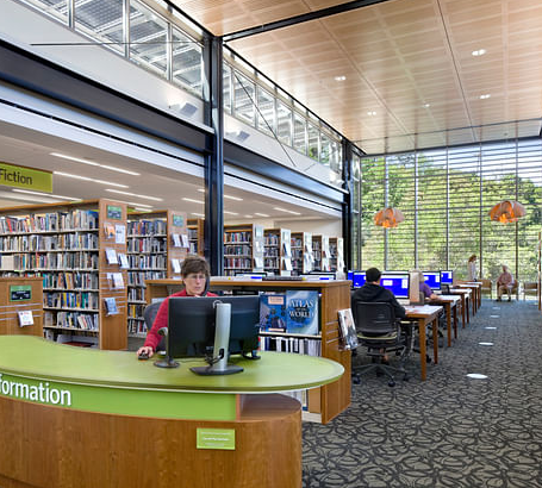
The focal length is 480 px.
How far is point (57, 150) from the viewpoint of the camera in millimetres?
7959

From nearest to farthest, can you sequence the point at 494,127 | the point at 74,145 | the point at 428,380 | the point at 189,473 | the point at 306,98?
the point at 189,473 < the point at 428,380 < the point at 74,145 < the point at 306,98 < the point at 494,127

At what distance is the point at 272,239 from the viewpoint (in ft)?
42.8

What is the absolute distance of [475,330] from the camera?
33.7ft

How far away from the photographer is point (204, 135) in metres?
9.43

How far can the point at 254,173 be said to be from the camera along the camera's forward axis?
1199cm

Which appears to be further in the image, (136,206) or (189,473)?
(136,206)

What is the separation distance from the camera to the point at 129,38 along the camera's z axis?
26.9ft

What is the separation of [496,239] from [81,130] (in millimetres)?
15562

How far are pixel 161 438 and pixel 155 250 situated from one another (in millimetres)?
6625

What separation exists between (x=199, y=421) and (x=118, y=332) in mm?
5651

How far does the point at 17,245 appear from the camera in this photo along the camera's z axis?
798cm

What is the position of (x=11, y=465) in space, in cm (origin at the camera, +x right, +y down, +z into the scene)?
(-151, 129, 266)

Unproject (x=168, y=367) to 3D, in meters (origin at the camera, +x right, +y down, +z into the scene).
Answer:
(-0.59, 0.71, 2.69)

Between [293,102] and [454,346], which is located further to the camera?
[293,102]

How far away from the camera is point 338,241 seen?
17.6 metres

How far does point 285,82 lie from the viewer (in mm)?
12431

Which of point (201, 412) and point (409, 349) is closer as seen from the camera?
point (201, 412)

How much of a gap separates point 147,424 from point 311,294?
94.4 inches

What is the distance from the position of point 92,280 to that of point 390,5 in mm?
6979

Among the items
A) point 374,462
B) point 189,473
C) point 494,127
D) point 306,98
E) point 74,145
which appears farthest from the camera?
point 494,127

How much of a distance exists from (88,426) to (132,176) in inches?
360

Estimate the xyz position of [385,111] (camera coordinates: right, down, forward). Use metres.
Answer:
(3.36, -3.93, 14.61)
